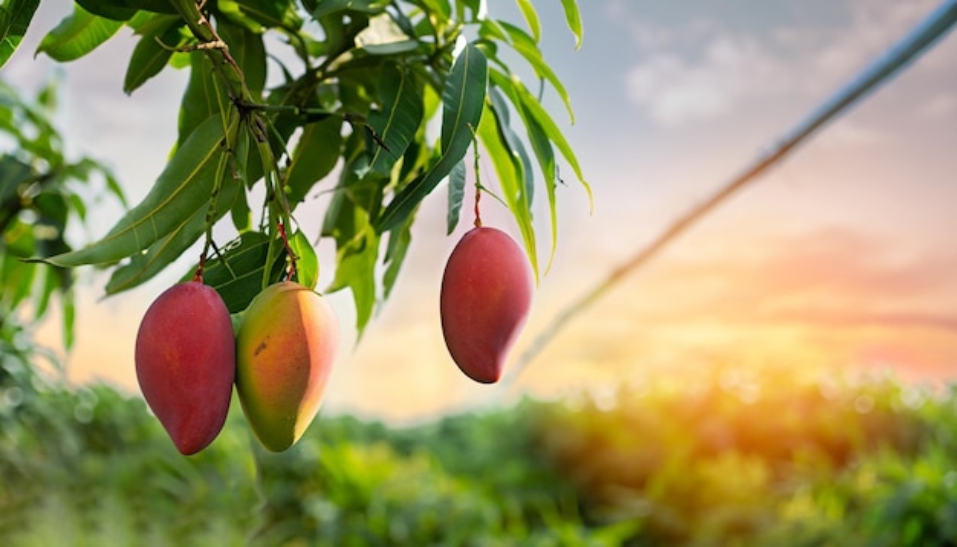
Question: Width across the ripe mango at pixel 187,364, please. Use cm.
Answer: It's about 6.9 centimeters across.

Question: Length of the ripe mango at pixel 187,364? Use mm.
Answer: Somewhere around 119 millimeters.

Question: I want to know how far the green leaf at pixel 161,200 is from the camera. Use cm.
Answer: About 117.4 centimeters.

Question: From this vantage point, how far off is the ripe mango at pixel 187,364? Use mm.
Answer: 1057 millimeters or so.

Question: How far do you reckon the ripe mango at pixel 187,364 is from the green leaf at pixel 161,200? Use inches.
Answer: It comes to 6.8 inches.

